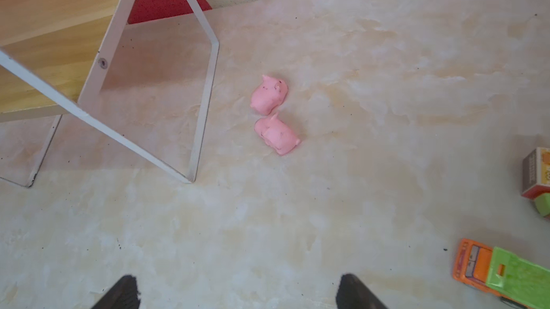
> Please work out how wide the pink pig at (x=268, y=96) is. I need it in millimetres. Tell me briefly.
Roughly 33 millimeters.
> Say the depth of the pink pig at (x=268, y=96). I need it in millimetres. Tell me briefly.
Estimated at 301 millimeters.
